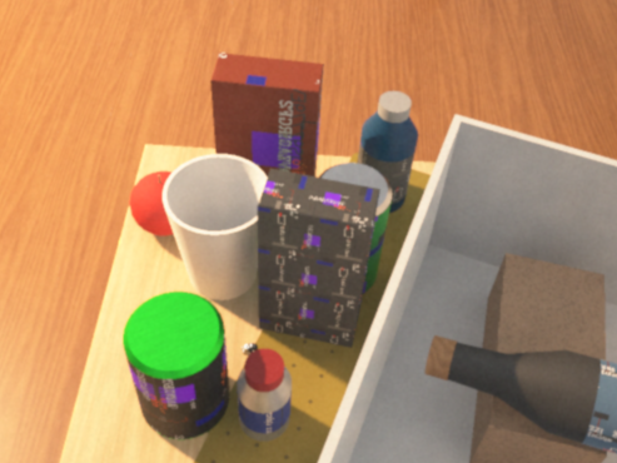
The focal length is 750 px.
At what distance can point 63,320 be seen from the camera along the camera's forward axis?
4.627 feet

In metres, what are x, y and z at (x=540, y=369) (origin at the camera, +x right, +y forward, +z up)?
(0.161, 0.522, -0.096)

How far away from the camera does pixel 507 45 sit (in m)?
2.007

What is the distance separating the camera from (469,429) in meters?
0.626

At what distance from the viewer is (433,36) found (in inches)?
79.41

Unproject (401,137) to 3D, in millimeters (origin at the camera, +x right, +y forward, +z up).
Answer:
(87, 700, 89)

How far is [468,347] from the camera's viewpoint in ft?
1.807

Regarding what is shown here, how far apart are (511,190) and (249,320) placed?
10.32 inches

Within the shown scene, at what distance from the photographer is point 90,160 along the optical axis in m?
1.671

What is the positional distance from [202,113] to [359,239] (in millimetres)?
1298

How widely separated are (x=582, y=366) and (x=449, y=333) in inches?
6.99

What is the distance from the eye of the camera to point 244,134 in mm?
689

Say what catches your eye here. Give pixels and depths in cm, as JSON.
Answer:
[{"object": "box", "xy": [313, 255], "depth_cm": 58.1}, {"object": "cup", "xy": [217, 207], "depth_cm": 69.8}, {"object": "bottle", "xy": [264, 396], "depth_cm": 56.5}]

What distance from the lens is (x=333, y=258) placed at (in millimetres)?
578

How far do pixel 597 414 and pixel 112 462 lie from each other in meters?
0.367
